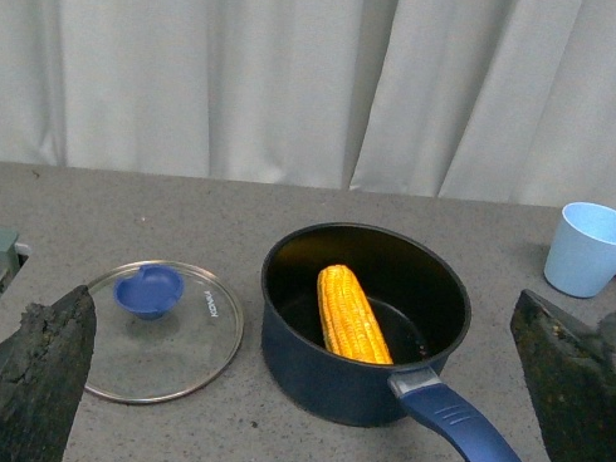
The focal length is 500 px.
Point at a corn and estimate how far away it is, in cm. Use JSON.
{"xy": [352, 337], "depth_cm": 39.5}
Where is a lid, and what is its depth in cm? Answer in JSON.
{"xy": [169, 334], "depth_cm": 47.1}
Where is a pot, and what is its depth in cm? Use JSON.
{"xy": [418, 294], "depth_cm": 48.0}
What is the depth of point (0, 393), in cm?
6.9
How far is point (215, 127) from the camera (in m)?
0.692
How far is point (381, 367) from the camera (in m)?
0.346
